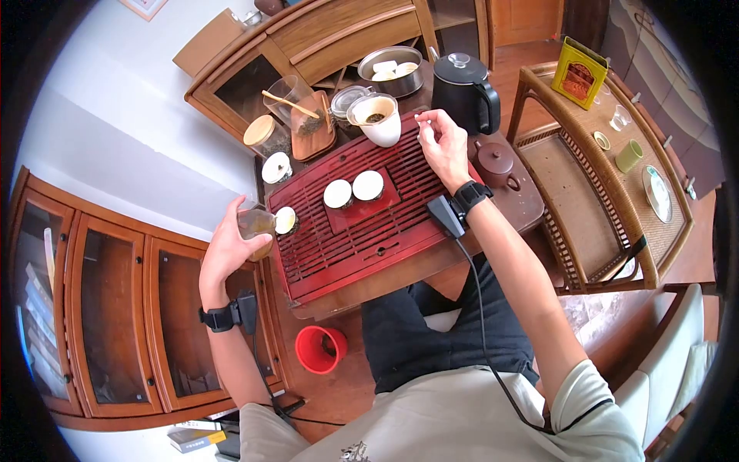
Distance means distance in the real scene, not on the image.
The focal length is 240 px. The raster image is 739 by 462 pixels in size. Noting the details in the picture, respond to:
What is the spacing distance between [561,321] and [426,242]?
0.247 meters

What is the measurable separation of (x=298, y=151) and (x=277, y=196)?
14.0 centimetres

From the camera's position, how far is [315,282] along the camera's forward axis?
433mm

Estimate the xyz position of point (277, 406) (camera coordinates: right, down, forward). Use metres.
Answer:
(-0.496, 0.884, 0.970)

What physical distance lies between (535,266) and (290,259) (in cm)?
43.6

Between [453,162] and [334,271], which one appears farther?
[334,271]

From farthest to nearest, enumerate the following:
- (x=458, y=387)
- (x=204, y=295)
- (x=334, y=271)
(x=334, y=271)
(x=458, y=387)
(x=204, y=295)

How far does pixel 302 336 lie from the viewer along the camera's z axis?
968 millimetres

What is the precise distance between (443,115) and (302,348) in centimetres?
101.8

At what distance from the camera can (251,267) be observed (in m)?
1.189

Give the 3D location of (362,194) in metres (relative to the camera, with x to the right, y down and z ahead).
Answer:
(-0.012, -0.079, 0.390)

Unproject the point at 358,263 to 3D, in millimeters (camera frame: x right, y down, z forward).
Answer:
(-20, 39, 412)

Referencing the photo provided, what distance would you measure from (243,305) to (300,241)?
18.1cm

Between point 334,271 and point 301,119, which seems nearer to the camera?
point 334,271

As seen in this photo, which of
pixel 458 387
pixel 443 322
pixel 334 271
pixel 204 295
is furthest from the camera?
pixel 443 322

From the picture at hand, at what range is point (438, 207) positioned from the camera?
341mm

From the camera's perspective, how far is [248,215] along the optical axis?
39.6cm

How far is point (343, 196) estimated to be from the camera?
0.401m

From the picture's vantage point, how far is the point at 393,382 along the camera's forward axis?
449 mm

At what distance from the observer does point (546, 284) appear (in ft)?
0.823

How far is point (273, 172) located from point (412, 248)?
40.1cm

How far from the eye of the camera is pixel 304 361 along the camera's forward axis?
0.927m

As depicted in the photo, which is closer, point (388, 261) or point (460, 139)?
point (460, 139)
